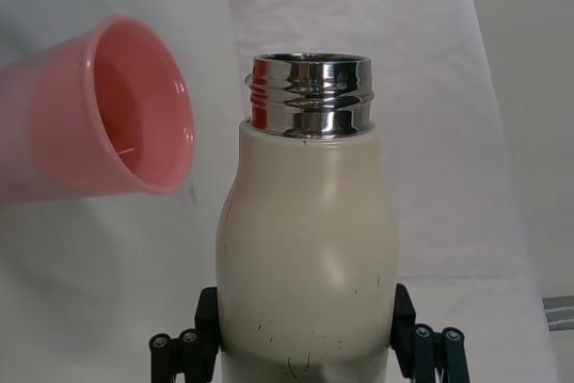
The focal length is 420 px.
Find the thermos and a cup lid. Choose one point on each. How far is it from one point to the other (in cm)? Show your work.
Thermos: at (306, 254), depth ≈ 13.1 cm
Cup lid: at (102, 130), depth ≈ 13.0 cm
Offset in the image plane ≈ 7.4 cm
Depth offset = 13.1 − 13.0 = 0.1 cm
Straight-line distance = √(offset in the image plane² + depth offset²) = √(7.4² + 0.1²) = 7.4 cm
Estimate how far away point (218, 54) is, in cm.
47.6
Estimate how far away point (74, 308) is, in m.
0.21
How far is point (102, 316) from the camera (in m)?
0.23
